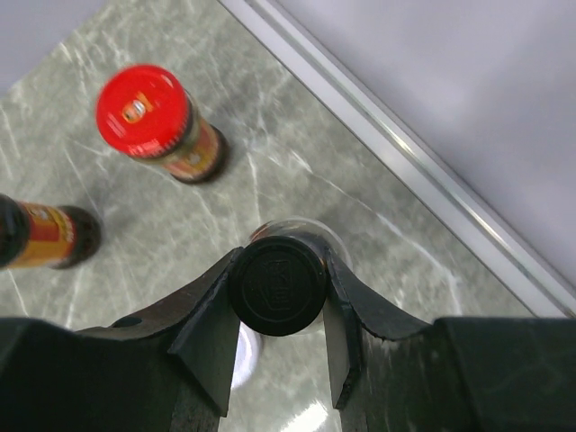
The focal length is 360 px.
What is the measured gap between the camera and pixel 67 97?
398 millimetres

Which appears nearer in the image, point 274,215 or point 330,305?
point 330,305

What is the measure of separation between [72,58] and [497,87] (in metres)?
0.44

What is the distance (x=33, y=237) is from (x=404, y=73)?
0.36 m

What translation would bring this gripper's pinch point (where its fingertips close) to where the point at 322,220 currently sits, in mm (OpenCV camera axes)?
(34, -13, 212)

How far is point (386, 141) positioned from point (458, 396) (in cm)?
36.1

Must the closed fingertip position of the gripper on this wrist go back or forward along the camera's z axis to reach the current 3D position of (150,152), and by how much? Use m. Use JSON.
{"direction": "forward", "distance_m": 0.095}

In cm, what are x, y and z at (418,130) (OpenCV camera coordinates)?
(13.8, -9.3, 39.1)

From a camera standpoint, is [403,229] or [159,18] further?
[159,18]

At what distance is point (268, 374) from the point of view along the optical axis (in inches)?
13.75

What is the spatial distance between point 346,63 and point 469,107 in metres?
0.17

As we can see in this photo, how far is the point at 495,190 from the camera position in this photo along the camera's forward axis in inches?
14.08

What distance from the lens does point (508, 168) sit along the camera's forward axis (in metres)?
0.32

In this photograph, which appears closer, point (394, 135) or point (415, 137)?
point (394, 135)

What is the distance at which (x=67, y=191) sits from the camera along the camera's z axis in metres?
0.39

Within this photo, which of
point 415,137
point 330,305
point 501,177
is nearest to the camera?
point 330,305

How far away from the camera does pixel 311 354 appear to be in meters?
0.35

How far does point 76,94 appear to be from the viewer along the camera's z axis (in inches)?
15.67

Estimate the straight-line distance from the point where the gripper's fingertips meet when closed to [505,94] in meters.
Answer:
0.21

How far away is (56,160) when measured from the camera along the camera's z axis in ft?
1.28

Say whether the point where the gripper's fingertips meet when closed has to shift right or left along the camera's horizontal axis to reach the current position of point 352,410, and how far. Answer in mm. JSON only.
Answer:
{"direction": "right", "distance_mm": 17}

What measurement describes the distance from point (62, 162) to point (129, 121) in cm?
20.8

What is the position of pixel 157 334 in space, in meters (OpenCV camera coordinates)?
(-0.025, 0.022, 0.064)

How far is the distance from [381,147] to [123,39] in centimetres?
31.6

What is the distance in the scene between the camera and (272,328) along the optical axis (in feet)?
0.38

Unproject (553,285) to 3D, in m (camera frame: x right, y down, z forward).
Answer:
(0.260, 0.072, 0.352)

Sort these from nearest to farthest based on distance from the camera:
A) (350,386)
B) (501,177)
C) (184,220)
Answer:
(350,386), (501,177), (184,220)
